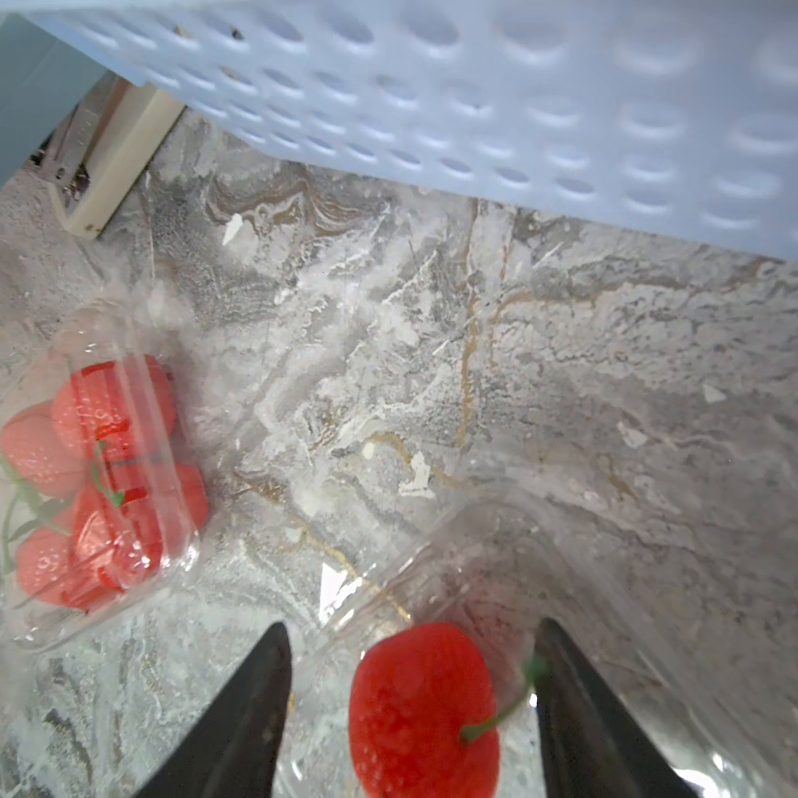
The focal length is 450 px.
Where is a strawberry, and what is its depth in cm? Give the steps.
Pixel: (94, 422)
Opposite edges: (104, 362), (122, 459)
Apparent size = sqrt((122 - 104)^2 + (459 - 362)^2) = 99 px
Physical size: about 3.3 cm
Depth = focal length * physical size / apparent size = 450 * 3.3 / 99 = 15.0 cm
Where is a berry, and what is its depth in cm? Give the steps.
Pixel: (422, 691)
Opposite edges: (349, 710), (495, 710)
Apparent size = 495 - 349 = 146 px
Physical size: about 3.6 cm
Depth = focal length * physical size / apparent size = 450 * 3.6 / 146 = 11.1 cm
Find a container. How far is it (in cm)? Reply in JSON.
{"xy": [493, 572], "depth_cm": 12.6}
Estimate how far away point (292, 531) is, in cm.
15.9
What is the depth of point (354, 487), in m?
0.148
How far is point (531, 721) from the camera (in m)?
0.120
